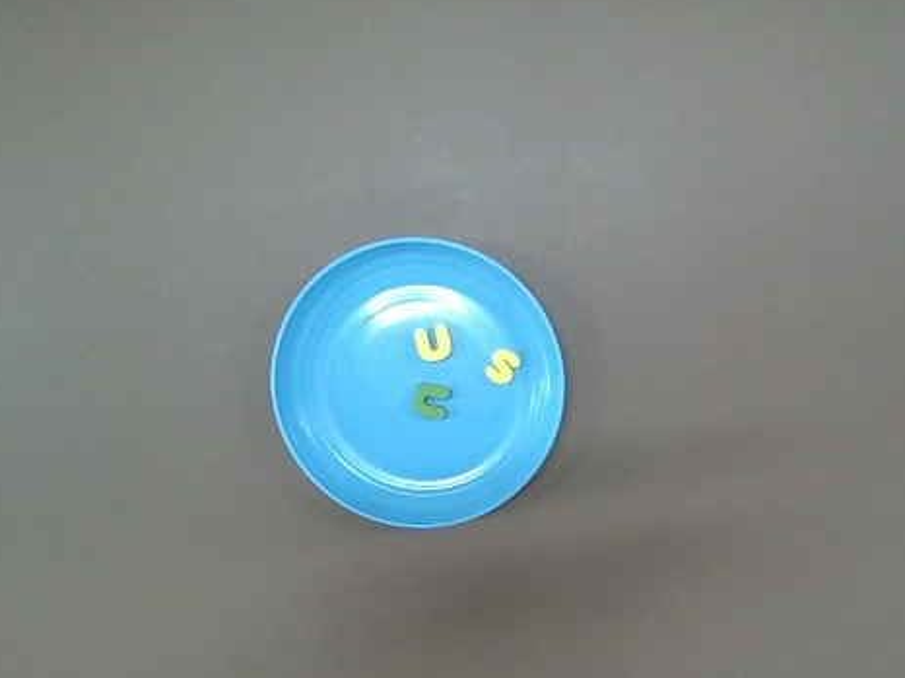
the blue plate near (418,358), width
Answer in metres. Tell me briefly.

About 0.198 metres.

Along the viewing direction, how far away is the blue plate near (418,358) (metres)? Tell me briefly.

0.523 metres.

